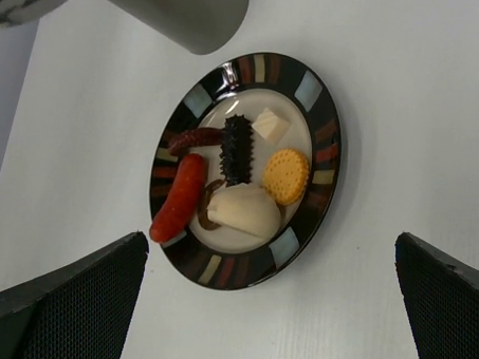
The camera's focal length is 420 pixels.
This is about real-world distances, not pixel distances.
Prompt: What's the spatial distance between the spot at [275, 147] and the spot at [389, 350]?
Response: about 7.6 inches

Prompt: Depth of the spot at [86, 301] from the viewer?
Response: about 4.2 inches

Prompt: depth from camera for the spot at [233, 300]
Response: about 15.0 inches

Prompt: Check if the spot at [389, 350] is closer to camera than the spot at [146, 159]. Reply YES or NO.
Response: YES

